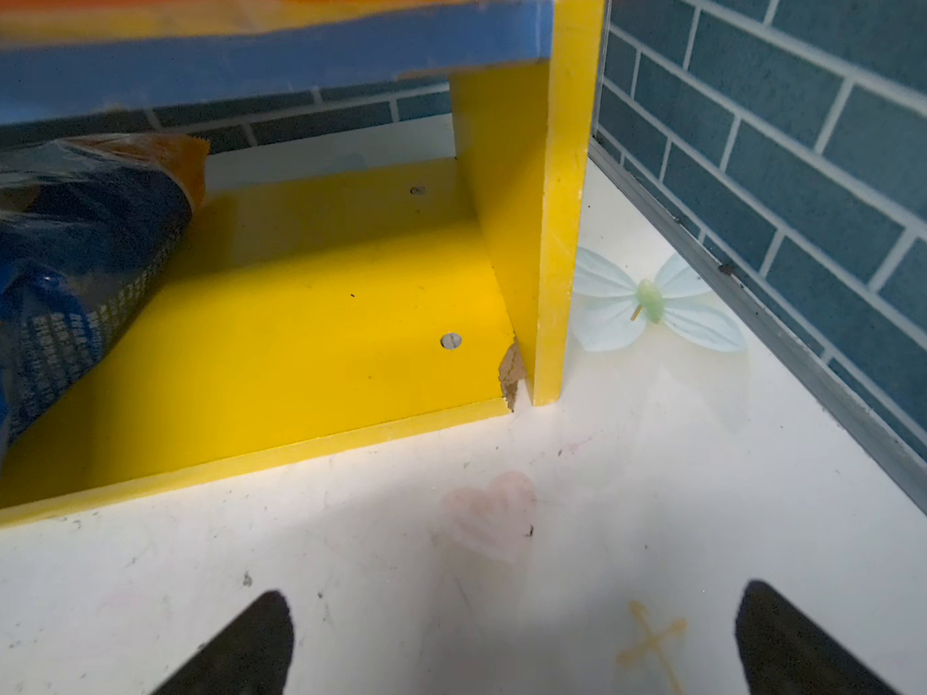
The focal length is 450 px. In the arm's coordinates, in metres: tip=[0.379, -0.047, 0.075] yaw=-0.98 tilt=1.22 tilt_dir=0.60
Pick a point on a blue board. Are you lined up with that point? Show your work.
Blue board: at (328, 61)
Spot straight below the gripper: (508, 674)
Offset right in the image ≈ -0.035 m
Offset up in the image ≈ 0.080 m
Image right, in the arm's axes = (cos(yaw), sin(yaw)) = (cos(-0.98), sin(-0.98)) = (0.557, -0.830)
Image up, in the arm's axes = (-sin(yaw), cos(yaw)) = (0.830, 0.557)
Move = offset right * image right + offset up * image up = -0.035 * (0.557, -0.830) + 0.080 * (0.830, 0.557) = (0.047, 0.074) m
New position = tip + move = (0.379, -0.047) + (0.047, 0.074) = (0.426, 0.027) m
Distance to move = sqrt(0.047^2 + 0.074^2) = 0.088 m
Lined up (within 0.02 m)? 0.088 >= 0.02, so no
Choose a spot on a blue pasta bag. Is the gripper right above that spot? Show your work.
Blue pasta bag: at (11, 252)
Spot straight below the gripper: (508, 674)
Offset right in the image ≈ -0.183 m
Offset up in the image ≈ 0.115 m
Image right, in the arm's axes = (cos(yaw), sin(yaw)) = (cos(-0.98), sin(-0.98)) = (0.557, -0.830)
Image up, in the arm's axes = (-sin(yaw), cos(yaw)) = (0.830, 0.557)
Move = offset right * image right + offset up * image up = -0.183 * (0.557, -0.830) + 0.115 * (0.830, 0.557) = (-0.006, 0.216) m
New position = tip + move = (0.379, -0.047) + (-0.006, 0.216) = (0.373, 0.169) m
Distance to move = sqrt((-0.006)^2 + 0.216^2) = 0.216 m
Lined up (within 0.02 m)? 0.216 >= 0.02, so no
